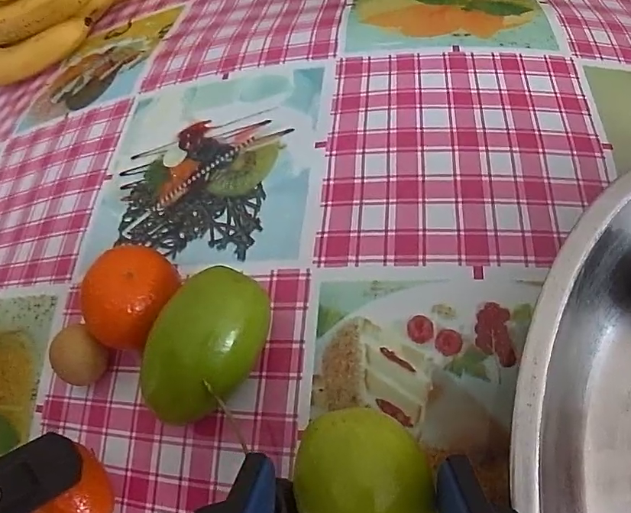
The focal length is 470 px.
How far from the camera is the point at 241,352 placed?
0.472ft

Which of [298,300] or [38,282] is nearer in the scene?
[298,300]

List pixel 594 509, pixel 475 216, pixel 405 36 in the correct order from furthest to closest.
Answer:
pixel 405 36, pixel 475 216, pixel 594 509

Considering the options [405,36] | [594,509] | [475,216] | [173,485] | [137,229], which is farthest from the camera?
[405,36]

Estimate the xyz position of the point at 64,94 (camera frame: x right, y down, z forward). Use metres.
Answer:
(-0.185, -0.127, 0.300)

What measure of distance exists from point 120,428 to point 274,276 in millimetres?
86

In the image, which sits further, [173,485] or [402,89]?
[402,89]

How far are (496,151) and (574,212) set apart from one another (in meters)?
0.04

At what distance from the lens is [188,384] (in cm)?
13.9

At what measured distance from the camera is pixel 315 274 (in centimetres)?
17.6

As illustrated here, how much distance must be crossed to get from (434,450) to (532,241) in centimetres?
8.5

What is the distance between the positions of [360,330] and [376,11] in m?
0.20

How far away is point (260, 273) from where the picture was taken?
7.14 inches

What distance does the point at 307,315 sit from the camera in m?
0.17

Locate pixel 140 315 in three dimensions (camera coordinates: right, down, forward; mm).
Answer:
(-61, 19, 155)

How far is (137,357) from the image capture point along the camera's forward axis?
0.586 feet

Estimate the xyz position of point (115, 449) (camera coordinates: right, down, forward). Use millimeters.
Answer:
(-80, 72, 161)

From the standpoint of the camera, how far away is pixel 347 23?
0.25 m

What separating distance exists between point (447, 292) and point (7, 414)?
20.7 cm

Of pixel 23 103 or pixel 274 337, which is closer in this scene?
pixel 274 337

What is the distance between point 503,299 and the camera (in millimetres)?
154

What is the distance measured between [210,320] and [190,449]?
0.05 meters

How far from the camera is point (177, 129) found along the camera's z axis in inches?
9.39
